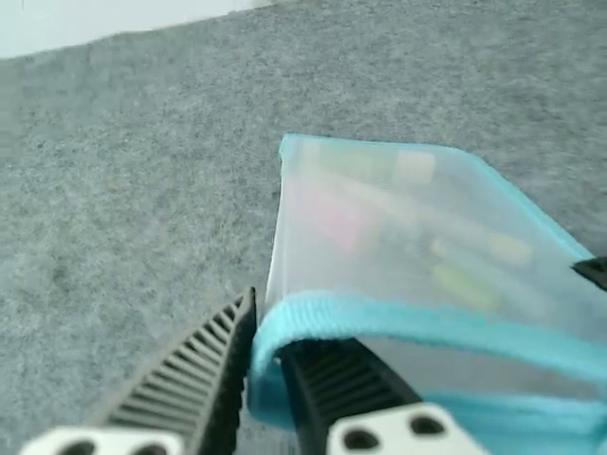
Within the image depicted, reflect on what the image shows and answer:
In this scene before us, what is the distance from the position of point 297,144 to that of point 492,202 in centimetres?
13.1

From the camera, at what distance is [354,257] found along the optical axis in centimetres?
23.0

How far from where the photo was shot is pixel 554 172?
0.904 feet

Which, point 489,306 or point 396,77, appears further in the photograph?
point 396,77

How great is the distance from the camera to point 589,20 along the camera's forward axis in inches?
13.87

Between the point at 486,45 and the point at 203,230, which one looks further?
the point at 486,45

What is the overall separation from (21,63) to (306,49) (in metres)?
0.26

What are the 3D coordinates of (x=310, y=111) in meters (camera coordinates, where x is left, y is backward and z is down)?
(-0.007, -0.326, -0.090)

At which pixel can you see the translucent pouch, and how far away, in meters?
(408,238), 0.236 meters

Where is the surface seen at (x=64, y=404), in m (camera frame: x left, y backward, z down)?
(0.124, -0.225, 0.092)

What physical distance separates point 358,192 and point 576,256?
12.1cm

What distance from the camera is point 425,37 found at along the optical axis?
1.181ft

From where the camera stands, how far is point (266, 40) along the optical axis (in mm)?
378

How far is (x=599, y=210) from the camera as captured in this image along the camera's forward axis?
0.26 m

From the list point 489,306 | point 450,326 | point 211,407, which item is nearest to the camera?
point 211,407

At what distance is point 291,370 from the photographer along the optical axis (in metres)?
0.10

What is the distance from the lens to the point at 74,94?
1.185 ft

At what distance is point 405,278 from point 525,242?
0.07 meters
